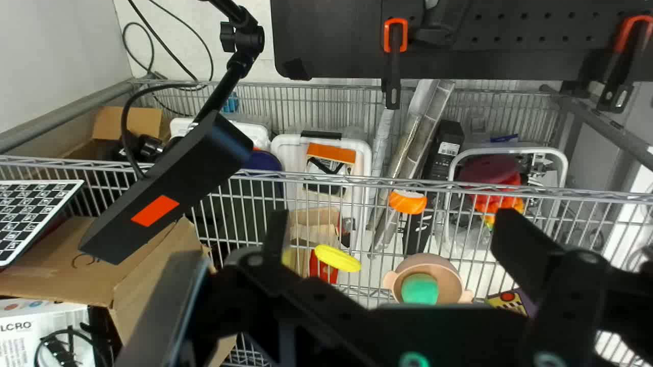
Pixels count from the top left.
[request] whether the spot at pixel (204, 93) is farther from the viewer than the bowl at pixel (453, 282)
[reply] yes
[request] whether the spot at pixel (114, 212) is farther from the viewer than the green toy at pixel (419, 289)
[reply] no
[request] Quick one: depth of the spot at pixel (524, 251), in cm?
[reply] Approximately 14.1 centimeters.
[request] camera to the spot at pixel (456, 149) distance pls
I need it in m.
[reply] Looks like 1.091 meters.
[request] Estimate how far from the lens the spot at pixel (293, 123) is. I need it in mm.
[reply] It's 1281 millimeters away.
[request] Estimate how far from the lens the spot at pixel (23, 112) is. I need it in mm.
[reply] 966 millimeters or so.
